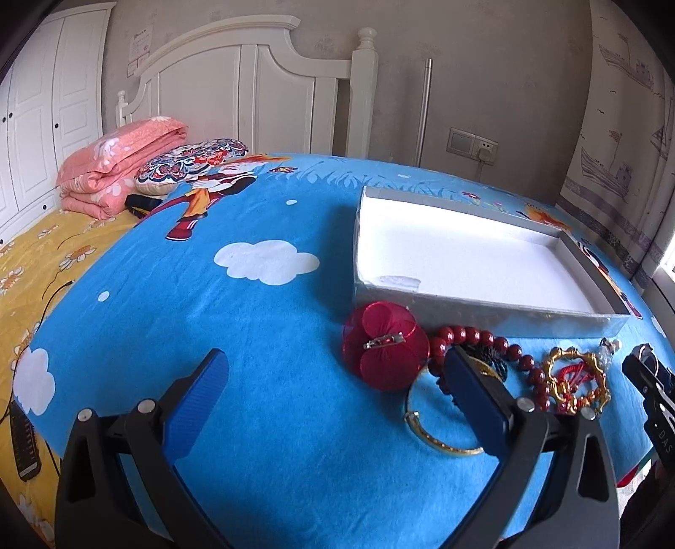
the patterned pillow at pixel column 190, row 162 depth: 54.9 cm
the open silver box at pixel column 472, row 310 depth: 13.8 cm
the white headboard at pixel column 236, row 93 depth: 76.4 cm
the red flower brooch at pixel column 382, row 346 depth: 12.1 cm
pixel column 429, row 93 depth: 58.9 cm
pixel column 233, row 195 depth: 31.4 cm
